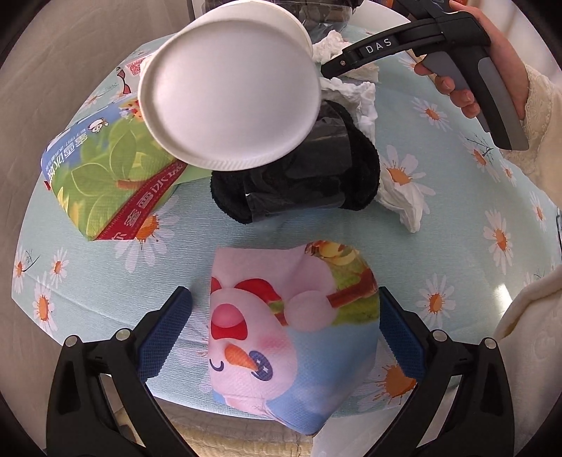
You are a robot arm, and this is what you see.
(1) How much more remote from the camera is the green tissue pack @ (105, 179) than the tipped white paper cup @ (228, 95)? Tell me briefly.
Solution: 2.3 cm more distance.
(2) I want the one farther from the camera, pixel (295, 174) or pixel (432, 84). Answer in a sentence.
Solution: It's pixel (432, 84).
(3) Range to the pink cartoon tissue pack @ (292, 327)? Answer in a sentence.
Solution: The camera is 7.0 cm from the pink cartoon tissue pack @ (292, 327).
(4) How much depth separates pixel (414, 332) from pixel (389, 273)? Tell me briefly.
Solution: Around 5.0 cm, I think.
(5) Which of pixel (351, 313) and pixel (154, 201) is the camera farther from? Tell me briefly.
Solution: Probably pixel (154, 201).
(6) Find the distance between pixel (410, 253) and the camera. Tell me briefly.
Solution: Estimated at 12.1 cm.
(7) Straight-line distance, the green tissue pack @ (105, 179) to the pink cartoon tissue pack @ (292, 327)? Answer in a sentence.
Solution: It comes to 10.1 cm.
